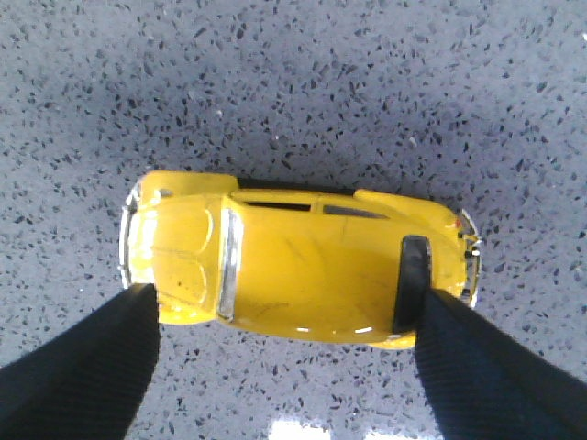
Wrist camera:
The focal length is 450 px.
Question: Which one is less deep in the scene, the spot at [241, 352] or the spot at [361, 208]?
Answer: the spot at [361, 208]

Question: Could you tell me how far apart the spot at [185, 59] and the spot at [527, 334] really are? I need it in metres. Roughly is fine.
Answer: roughly 0.15 m

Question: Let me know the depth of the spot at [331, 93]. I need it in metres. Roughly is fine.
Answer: roughly 0.15 m

